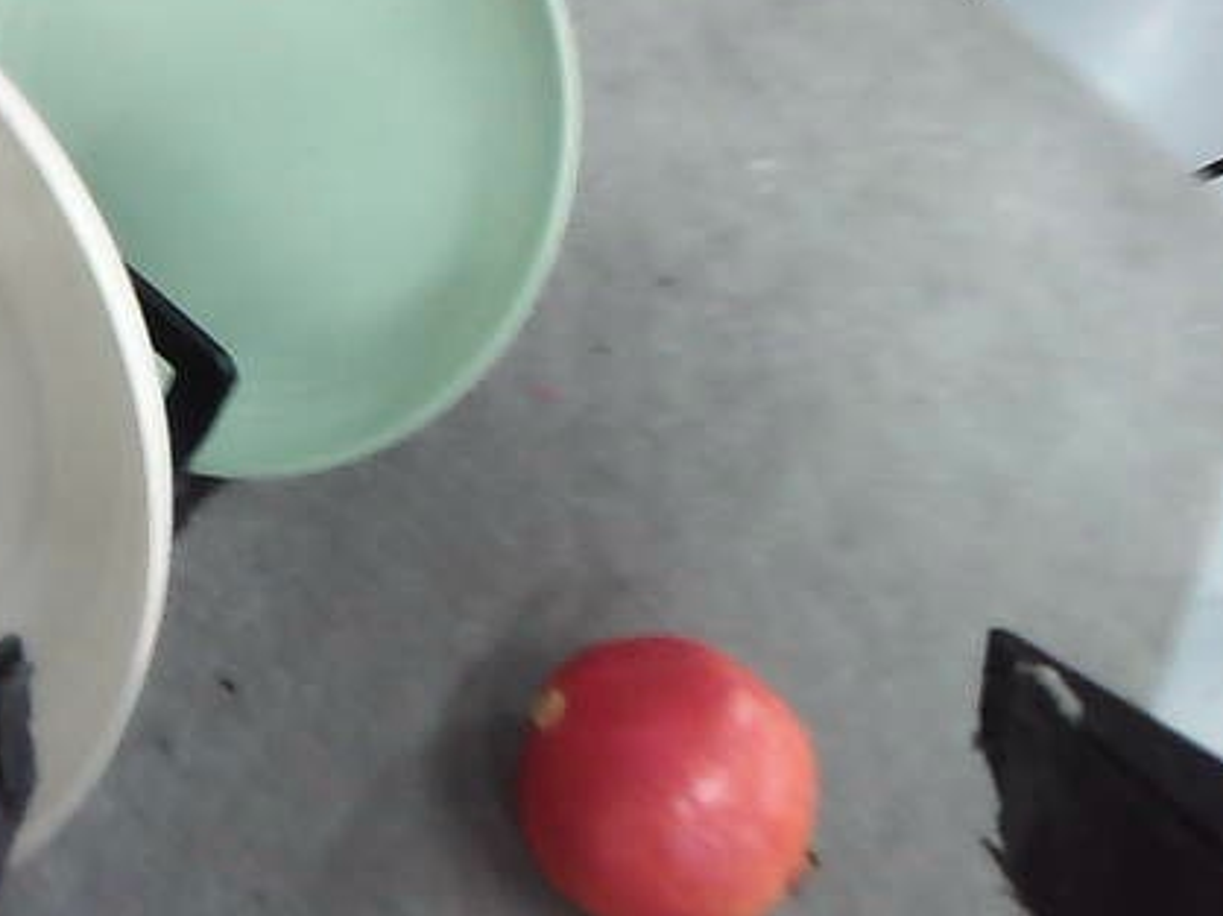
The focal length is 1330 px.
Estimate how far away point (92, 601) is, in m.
0.266
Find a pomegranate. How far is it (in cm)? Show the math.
Location: (668, 774)
Edges: (520, 770), (813, 809)
Apparent size = √((813 − 520)² + (809 − 770)²) = 296 px
Real size ≈ 8.1 cm
Distance = focal length × real size / apparent size = 1330 × 8.1 / 296 = 36.4 cm
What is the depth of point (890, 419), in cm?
57.3
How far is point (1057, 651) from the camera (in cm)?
53.6
